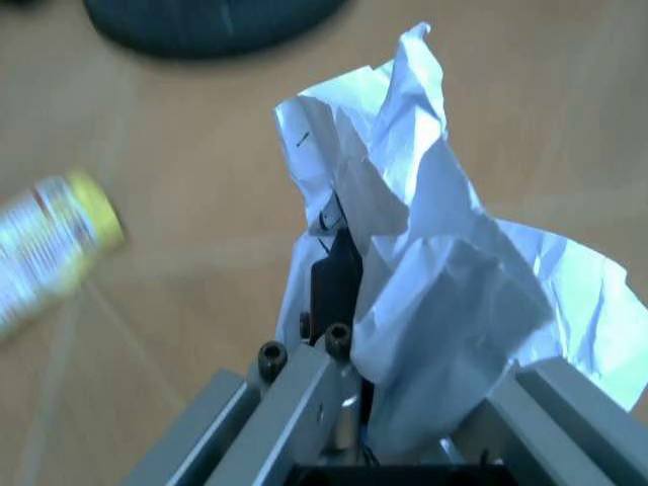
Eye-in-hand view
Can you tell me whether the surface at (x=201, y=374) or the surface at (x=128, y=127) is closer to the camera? the surface at (x=201, y=374)
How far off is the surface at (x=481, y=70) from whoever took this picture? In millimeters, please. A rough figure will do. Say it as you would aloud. four hundred eight millimetres
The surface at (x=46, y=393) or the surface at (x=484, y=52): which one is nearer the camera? the surface at (x=46, y=393)
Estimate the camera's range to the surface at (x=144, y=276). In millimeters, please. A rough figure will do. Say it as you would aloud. two hundred eighty-five millimetres
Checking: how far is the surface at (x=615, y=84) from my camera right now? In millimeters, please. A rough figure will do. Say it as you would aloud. three hundred ninety-eight millimetres
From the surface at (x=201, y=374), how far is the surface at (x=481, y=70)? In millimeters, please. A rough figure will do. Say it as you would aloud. four hundred eleven millimetres
